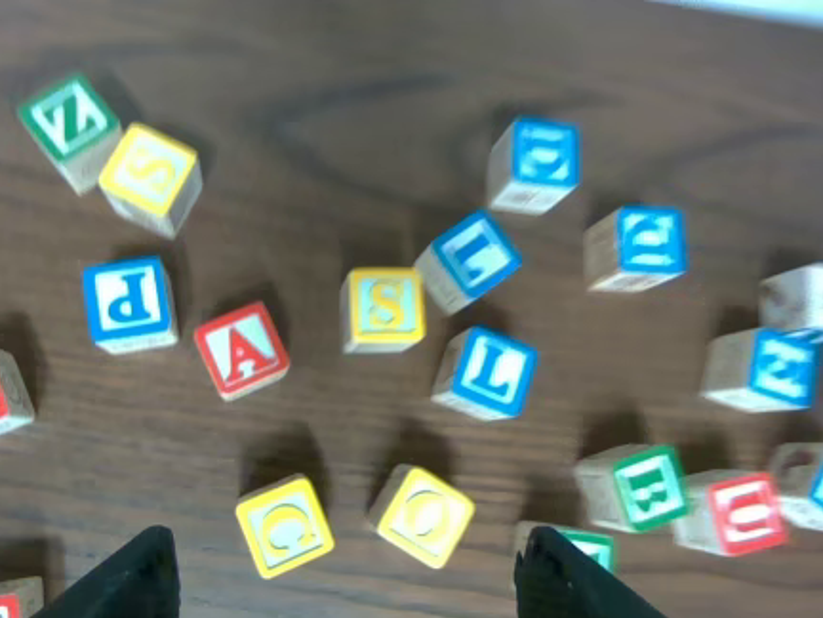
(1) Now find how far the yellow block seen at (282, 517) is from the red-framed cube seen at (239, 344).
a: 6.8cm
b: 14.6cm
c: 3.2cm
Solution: a
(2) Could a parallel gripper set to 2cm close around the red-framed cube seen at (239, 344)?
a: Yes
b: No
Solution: b
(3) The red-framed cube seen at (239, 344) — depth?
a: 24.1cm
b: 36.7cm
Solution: a
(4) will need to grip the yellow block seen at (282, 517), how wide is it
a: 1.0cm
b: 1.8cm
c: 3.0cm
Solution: c
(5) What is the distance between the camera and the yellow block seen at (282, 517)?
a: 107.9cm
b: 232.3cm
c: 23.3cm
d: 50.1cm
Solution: c
